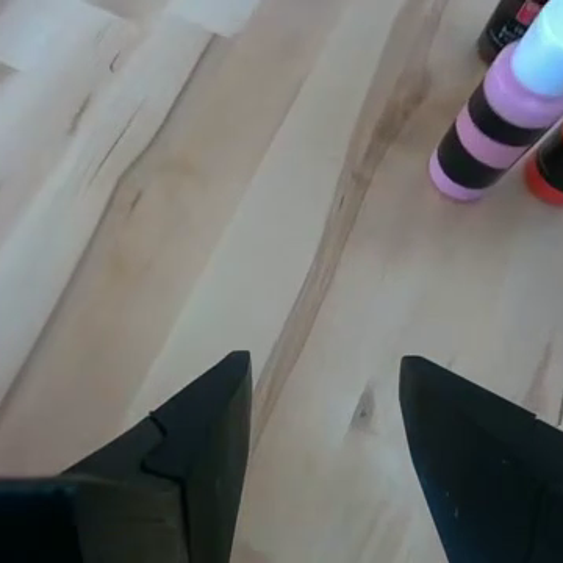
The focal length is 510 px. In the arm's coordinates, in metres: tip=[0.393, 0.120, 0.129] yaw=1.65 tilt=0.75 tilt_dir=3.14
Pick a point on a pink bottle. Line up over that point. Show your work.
Pink bottle: at (512, 97)
Spot straight below the gripper: (286, 435)
Gap right in the image ≈ 0.078 m
Gap up in the image ≈ 0.112 m
Image right, in the arm's axes = (cos(yaw), sin(yaw)) = (cos(1.65), sin(1.65)) = (-0.079, 0.997)
Image up, in the arm's axes = (-sin(yaw), cos(yaw)) = (-0.997, -0.079)
Move = gap right * image right + gap up * image up = 0.078 * (-0.079, 0.997) + 0.112 * (-0.997, -0.079) = (-0.118, 0.069) m
Goal = tip + move = (0.393, 0.120) + (-0.118, 0.069) = (0.275, 0.189) m
Distance to move = sqrt((-0.118)^2 + 0.069^2) = 0.137 m
Lined up before moving (within 0.02 m)? 0.137 >= 0.02, so no
